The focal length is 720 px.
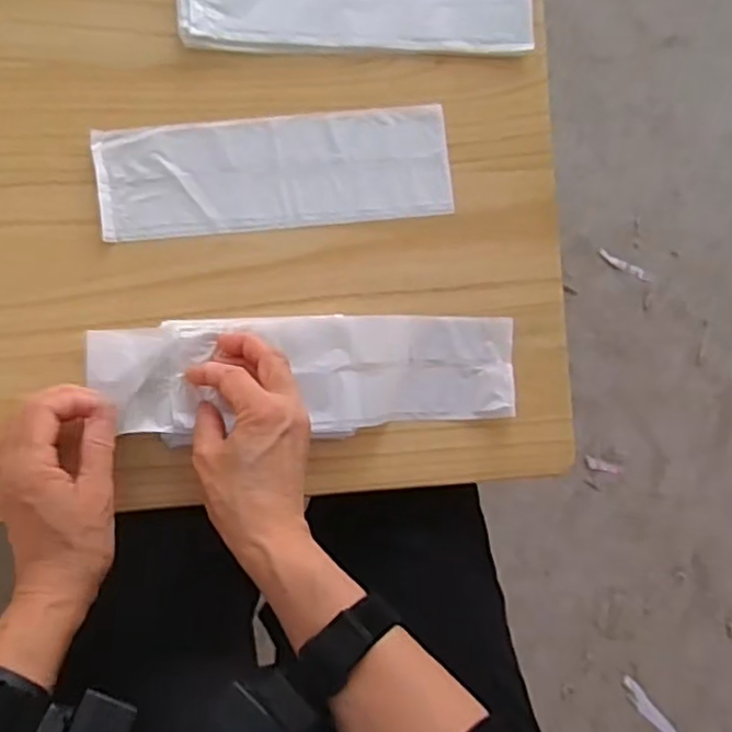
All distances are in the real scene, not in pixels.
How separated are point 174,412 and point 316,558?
140 millimetres

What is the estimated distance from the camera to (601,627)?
3.465 ft

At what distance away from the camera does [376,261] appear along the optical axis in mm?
505

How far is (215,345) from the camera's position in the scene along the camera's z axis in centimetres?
46.8

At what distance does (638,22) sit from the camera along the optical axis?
109.2cm

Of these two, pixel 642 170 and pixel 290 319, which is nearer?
pixel 290 319

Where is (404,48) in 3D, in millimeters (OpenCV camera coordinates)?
(26, -225, 516)

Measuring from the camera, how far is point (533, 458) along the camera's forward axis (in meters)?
0.53

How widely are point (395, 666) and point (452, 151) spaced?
350 mm

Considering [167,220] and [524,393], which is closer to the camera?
[167,220]

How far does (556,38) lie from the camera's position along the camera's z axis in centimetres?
107.2

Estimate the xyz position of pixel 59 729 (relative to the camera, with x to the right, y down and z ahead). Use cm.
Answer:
(-15.6, 18.5, 34.6)

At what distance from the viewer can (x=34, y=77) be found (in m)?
0.45

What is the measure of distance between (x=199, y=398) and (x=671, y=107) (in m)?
0.93

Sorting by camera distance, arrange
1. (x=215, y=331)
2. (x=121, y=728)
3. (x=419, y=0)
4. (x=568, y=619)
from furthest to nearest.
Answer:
1. (x=568, y=619)
2. (x=419, y=0)
3. (x=215, y=331)
4. (x=121, y=728)

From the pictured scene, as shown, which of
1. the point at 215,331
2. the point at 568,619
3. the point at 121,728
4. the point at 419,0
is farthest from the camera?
the point at 568,619

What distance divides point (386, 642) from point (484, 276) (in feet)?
0.89

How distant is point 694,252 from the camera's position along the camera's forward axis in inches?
43.13

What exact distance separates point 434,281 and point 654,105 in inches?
29.82

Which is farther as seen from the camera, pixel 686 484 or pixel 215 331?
pixel 686 484

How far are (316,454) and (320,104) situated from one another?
0.24 m

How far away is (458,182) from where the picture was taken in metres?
0.53

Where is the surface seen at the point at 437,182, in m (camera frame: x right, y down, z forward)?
(0.049, -0.130, 0.519)
